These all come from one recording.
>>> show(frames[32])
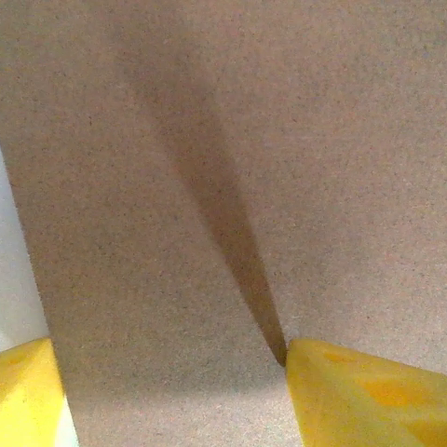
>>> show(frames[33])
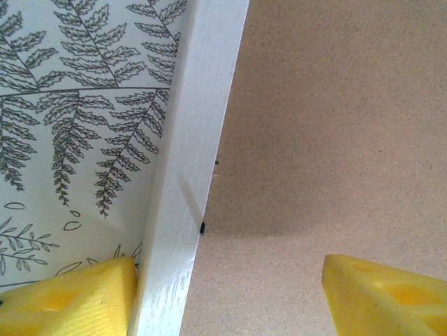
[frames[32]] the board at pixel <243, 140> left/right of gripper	Right.
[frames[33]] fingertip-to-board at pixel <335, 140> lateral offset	0.044 m to the right.
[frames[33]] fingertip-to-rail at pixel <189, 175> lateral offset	0.015 m to the left.
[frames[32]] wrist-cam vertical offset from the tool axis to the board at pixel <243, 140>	0.051 m up.
